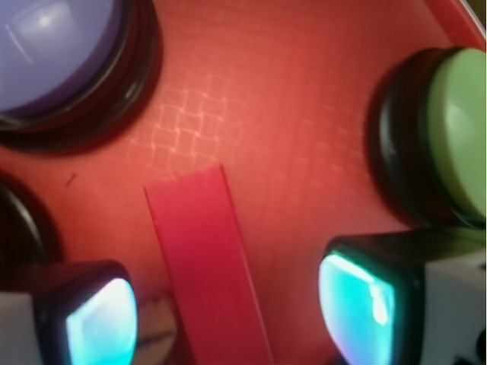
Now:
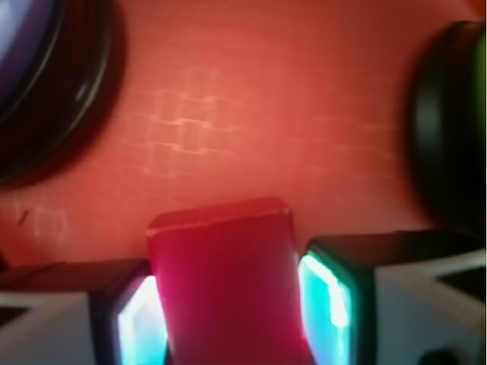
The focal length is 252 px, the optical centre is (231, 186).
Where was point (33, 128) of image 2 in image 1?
[94, 109]
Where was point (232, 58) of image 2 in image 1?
[244, 70]
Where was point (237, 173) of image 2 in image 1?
[241, 157]
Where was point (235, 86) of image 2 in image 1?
[244, 91]
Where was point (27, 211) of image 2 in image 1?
[75, 175]
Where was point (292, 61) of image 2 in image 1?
[289, 76]
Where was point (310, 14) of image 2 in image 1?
[306, 40]
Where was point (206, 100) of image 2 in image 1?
[222, 100]
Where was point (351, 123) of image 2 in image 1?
[330, 126]
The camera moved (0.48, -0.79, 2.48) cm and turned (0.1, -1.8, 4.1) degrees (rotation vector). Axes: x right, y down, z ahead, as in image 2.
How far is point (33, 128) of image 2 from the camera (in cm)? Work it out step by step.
Same point in image 1: (94, 109)
Lens distortion: too large to triangulate
Depth ≈ 6.1 cm
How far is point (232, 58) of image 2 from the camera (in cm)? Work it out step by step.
Same point in image 1: (244, 70)
Lens distortion: small
Corrected for the turn = (244, 70) rotated by (-0.1, 1.8, -4.1) degrees = (244, 69)
Disparity in x = 244 - 232 = 12 px
Pixels from centre = 244 - 231 = 13 px
Depth = (focal length × move right - pixels from centre × move ahead) / disparity = (252 × 0.48 - 13 × 2.48) / 12 = (120.96 - 32.24) / 12 = 88.72 / 12 = 7.4 cm
